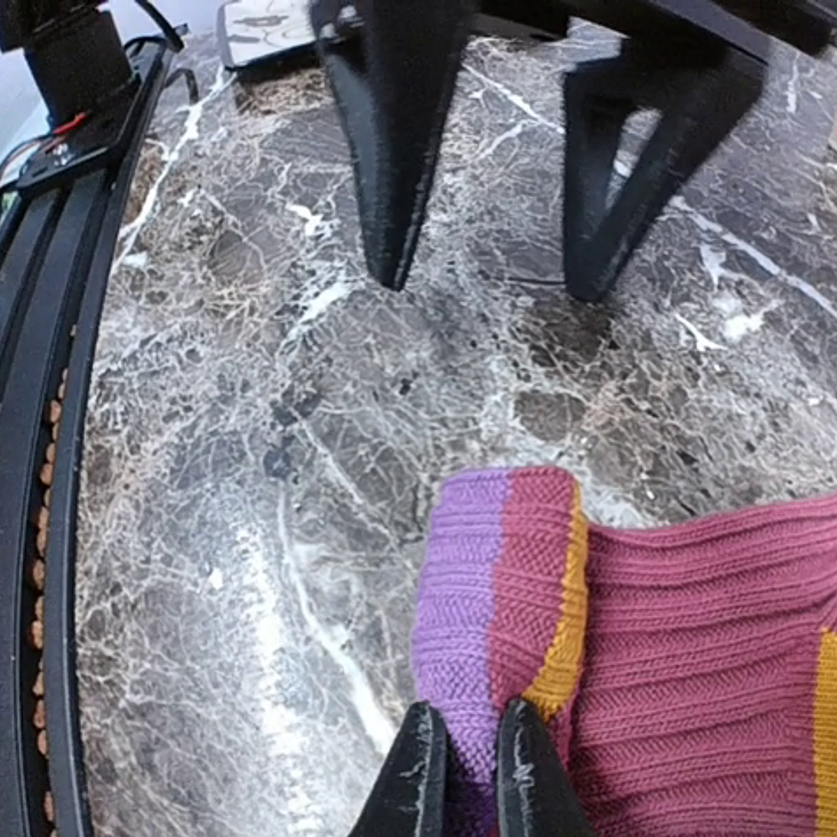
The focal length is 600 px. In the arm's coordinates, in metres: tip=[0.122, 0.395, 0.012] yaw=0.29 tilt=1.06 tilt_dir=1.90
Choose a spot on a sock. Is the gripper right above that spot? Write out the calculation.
Sock: pixel (790, 671)
Spot straight below the gripper: (479, 734)
Gap right in the image ≈ 0.060 m
Gap up in the image ≈ 0.006 m
Image right, in the arm's axes = (cos(yaw), sin(yaw)) = (cos(0.29), sin(0.29)) = (0.958, 0.286)
Image up, in the arm's axes = (-sin(yaw), cos(yaw)) = (-0.286, 0.958)
Move = gap right × image right + gap up × image up = 0.060 × (0.958, 0.286) + 0.006 × (-0.286, 0.958) = (0.056, 0.023) m
New position = tip + move = (0.122, 0.395) + (0.056, 0.023) = (0.178, 0.418) m
Length of the move = √(0.056² + 0.023²) = 0.061 m
Lined up (within 0.02 m)? 0.061 ≥ 0.02, so no
